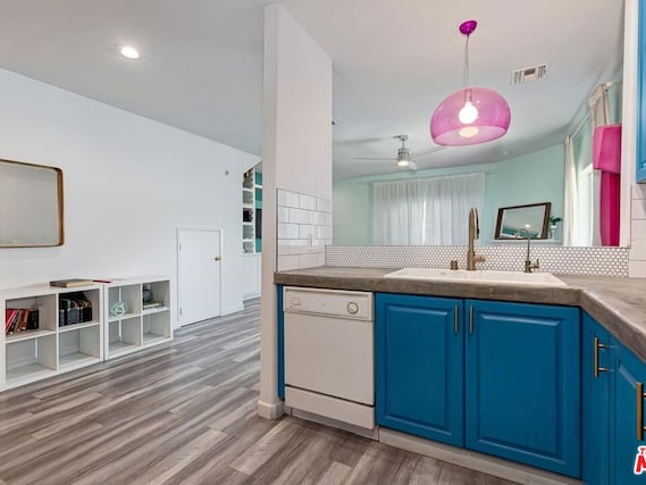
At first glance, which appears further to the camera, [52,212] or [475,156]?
[475,156]

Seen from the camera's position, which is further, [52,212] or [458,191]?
[458,191]

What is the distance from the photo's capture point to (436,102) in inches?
133

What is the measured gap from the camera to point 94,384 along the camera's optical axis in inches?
102

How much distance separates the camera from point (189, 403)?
7.49ft

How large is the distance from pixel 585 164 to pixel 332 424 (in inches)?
119

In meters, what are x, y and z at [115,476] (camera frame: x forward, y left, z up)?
(1.56, 0.97, -1.10)

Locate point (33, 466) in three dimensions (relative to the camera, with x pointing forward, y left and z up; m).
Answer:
(1.64, 1.43, -1.10)

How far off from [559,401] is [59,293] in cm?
360

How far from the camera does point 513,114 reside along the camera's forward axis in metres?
3.51

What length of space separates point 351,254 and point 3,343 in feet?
8.80

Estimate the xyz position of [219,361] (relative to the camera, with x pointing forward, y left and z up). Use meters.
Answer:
(3.05, 0.95, -1.10)

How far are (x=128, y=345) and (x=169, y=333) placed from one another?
0.40 metres

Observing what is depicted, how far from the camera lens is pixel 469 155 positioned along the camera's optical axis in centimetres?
442

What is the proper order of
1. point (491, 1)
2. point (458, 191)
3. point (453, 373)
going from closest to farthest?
1. point (453, 373)
2. point (491, 1)
3. point (458, 191)

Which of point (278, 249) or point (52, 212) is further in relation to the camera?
point (52, 212)

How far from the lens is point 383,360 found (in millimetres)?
1742

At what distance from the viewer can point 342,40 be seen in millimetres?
2341

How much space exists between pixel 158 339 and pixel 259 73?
2.93 metres

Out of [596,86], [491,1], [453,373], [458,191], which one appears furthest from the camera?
[458,191]

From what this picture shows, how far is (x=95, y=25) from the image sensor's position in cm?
218

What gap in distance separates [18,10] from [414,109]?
3226mm

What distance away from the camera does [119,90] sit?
10.2ft
